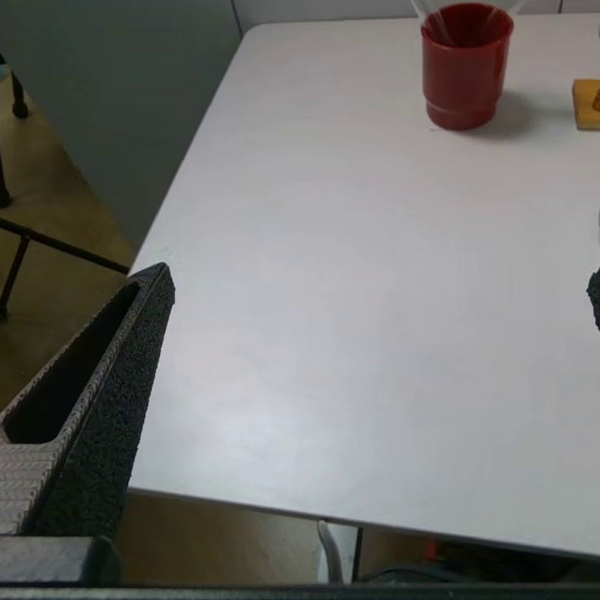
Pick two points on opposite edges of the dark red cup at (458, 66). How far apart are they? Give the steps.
Real size ≈ 7.3 cm
Edge pixels: (423, 66), (505, 66)
Size in the image = 505 − 423 = 82 px
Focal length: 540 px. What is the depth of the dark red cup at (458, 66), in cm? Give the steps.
Depth = focal length × real size / size in the image = 540 × 7.3 / 82 = 48.1 cm
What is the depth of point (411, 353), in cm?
40.0
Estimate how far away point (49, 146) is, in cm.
197.5
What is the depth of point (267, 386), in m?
0.401
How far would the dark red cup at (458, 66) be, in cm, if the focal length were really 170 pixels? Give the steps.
Depth = focal length × real size / size in the image = 170 × 7.3 / 82 = 15.1 cm
